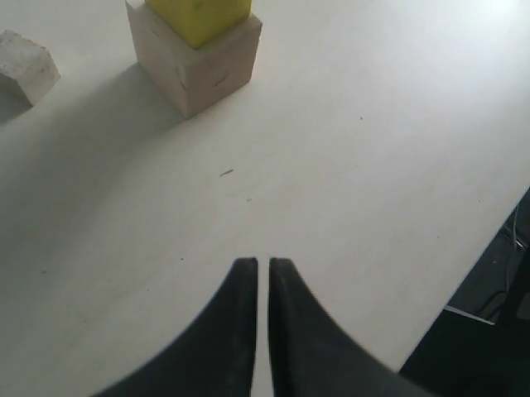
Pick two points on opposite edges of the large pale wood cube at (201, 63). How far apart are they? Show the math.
Real span ~ 10.7 cm
Opposite edges: (136, 56), (252, 70)
Span in the image = sqrt((252 - 136)**2 + (70 - 56)**2) = 117 px
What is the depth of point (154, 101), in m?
0.384
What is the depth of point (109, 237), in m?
0.330
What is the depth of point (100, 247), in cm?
32.6
